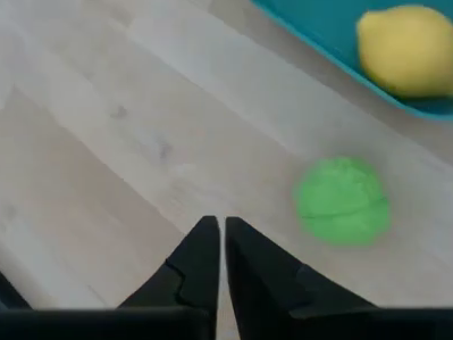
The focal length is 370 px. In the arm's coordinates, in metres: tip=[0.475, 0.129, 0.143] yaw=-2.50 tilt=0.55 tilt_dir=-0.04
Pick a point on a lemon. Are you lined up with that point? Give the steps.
Lemon: at (410, 41)
Going straight down, the gripper lands at: (293, 203)
Error right in the picture ≈ 0.057 m
Error up in the picture ≈ 0.080 m
Picture right, in the arm's axes = (cos(yaw), sin(yaw)) = (cos(-2.50), sin(-2.50)) = (-0.801, -0.598)
Picture up, in the arm's axes = (-sin(yaw), cos(yaw)) = (0.598, -0.801)
Move = error right · picture right + error up · picture up = 0.057 · (-0.801, -0.598) + 0.080 · (0.598, -0.801) = (0.002, -0.098) m
Target = tip + move = (0.475, 0.129) + (0.002, -0.098) = (0.477, 0.031) m
Distance to move = √(0.002² + (-0.098)²) = 0.098 m
Lined up (within 0.02 m)? 0.098 ≥ 0.02, so no
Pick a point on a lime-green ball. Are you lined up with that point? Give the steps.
Lime-green ball: at (342, 206)
Going straight down, the gripper lands at: (293, 203)
Error right in the picture ≈ 0.027 m
Error up in the picture ≈ 0.000 m
Picture right, in the arm's axes = (cos(yaw), sin(yaw)) = (cos(-2.50), sin(-2.50)) = (-0.801, -0.598)
Picture up, in the arm's axes = (-sin(yaw), cos(yaw)) = (0.598, -0.801)
Move = error right · picture right + error up · picture up = 0.027 · (-0.801, -0.598) + 0.000 · (0.598, -0.801) = (-0.022, -0.016) m
Target = tip + move = (0.475, 0.129) + (-0.022, -0.016) = (0.453, 0.113) m
Distance to move = √((-0.022)² + (-0.016)²) = 0.027 m
Lined up (within 0.02 m)? 0.027 ≥ 0.02, so no
